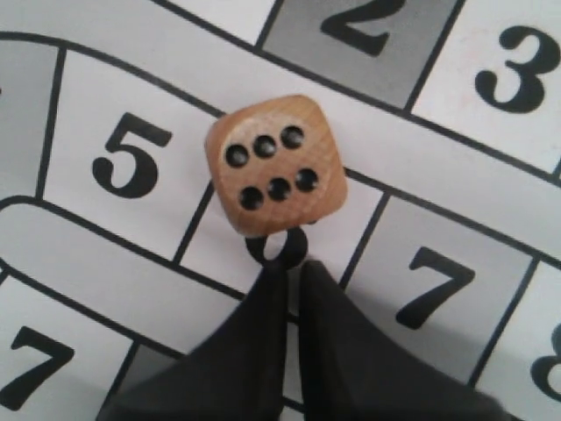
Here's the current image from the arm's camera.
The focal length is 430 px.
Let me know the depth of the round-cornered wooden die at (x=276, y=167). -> approximately 9.5 cm
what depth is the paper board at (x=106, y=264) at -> approximately 12.7 cm
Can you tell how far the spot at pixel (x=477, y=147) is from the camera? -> approximately 12.3 cm
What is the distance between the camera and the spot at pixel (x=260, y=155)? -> approximately 9.7 cm
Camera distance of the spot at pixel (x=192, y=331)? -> approximately 12.7 cm
